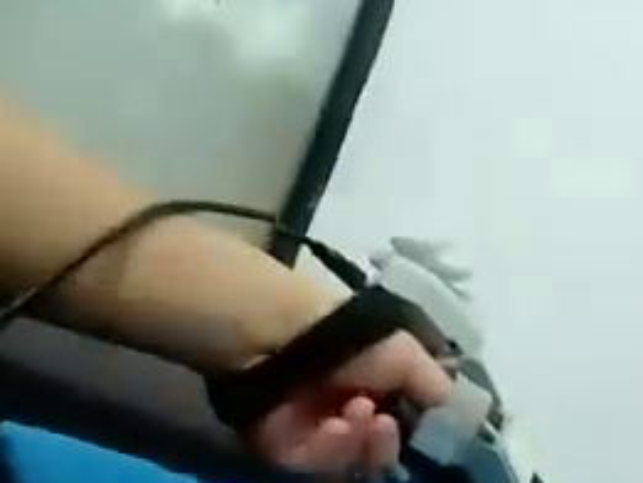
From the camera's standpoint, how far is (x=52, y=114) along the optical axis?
28.03 inches

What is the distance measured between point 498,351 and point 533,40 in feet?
1.743

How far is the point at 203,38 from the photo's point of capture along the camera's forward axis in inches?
33.71

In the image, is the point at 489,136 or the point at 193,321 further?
the point at 489,136

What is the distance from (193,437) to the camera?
0.876ft

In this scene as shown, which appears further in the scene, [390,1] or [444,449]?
[390,1]

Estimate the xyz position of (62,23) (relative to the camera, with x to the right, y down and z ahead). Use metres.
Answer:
(-0.364, -0.360, 0.690)

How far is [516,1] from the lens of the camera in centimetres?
86.9

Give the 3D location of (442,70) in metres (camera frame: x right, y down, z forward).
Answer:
(0.246, -0.328, 0.946)

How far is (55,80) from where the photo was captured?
0.703 metres

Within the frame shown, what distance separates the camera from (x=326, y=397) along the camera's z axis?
22.3 centimetres

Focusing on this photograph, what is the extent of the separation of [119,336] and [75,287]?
0.093ft

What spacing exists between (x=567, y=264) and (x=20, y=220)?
690 millimetres

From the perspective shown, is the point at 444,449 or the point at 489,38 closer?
the point at 444,449

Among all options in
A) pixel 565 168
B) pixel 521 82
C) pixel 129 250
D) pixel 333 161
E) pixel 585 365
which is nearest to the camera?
pixel 129 250

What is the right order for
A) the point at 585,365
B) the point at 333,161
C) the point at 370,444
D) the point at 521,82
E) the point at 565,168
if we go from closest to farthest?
the point at 370,444 → the point at 585,365 → the point at 565,168 → the point at 521,82 → the point at 333,161

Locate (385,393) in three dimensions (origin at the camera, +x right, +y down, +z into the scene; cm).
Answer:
(3.1, 6.7, 23.1)

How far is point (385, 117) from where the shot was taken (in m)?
1.008

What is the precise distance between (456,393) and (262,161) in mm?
819

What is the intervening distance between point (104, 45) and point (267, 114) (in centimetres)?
33.8

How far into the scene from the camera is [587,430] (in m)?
0.582

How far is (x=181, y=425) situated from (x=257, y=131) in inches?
30.15

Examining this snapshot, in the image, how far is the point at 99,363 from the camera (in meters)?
0.317
